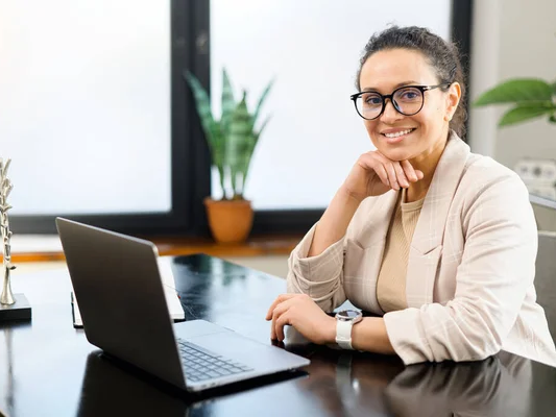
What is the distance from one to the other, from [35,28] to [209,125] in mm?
760

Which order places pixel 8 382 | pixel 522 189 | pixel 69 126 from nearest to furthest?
1. pixel 8 382
2. pixel 522 189
3. pixel 69 126

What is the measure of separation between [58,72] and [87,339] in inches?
81.5

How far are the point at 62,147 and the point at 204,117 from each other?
585 mm

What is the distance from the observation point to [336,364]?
4.54ft

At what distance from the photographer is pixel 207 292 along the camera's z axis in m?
1.92

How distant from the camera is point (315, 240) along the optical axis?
71.0 inches

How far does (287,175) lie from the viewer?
369 cm

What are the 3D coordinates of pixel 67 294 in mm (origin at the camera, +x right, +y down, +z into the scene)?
(-473, 193, 1924)

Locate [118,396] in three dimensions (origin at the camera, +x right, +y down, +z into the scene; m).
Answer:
(-0.23, 0.27, 1.23)

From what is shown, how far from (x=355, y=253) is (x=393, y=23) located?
20.0 inches

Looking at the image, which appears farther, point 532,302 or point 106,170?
point 106,170

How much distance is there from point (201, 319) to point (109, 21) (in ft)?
6.69

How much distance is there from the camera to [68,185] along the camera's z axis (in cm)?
344

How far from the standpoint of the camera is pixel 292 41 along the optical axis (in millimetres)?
3609

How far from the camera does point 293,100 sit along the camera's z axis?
365cm

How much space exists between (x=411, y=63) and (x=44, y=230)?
2.16 m

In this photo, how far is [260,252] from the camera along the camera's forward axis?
3410mm

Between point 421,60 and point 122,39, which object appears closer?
point 421,60

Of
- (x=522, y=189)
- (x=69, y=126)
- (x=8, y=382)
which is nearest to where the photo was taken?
(x=8, y=382)

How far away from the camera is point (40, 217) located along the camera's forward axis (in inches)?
135

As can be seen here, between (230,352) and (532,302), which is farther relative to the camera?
(532,302)

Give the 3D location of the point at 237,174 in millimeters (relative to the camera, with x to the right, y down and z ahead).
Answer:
(-161, -135, 3393)
